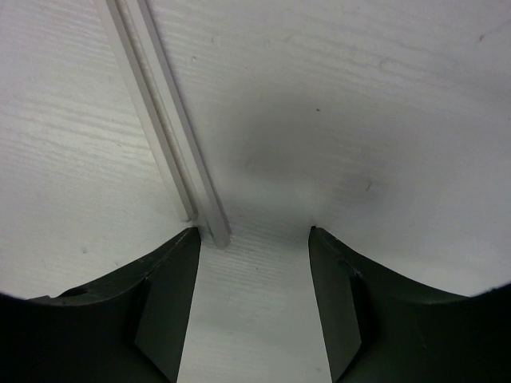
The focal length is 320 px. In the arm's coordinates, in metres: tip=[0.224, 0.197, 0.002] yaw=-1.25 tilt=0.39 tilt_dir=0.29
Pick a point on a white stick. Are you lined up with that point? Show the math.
White stick: pixel (107, 15)
Where the gripper would land: (252, 233)
Gap right in the image ≈ -0.050 m
Gap up in the image ≈ 0.091 m
Image right, in the arm's axes = (cos(yaw), sin(yaw)) = (cos(-1.25), sin(-1.25)) = (0.315, -0.949)
Image up, in the arm's axes = (-sin(yaw), cos(yaw)) = (0.949, 0.315)
Move = gap right × image right + gap up × image up = -0.050 × (0.315, -0.949) + 0.091 × (0.949, 0.315) = (0.071, 0.076) m
New position = tip + move = (0.224, 0.197) + (0.071, 0.076) = (0.295, 0.273) m
Length of the move = √(0.071² + 0.076²) = 0.104 m
Lined up (within 0.02 m)? 0.104 ≥ 0.02, so no
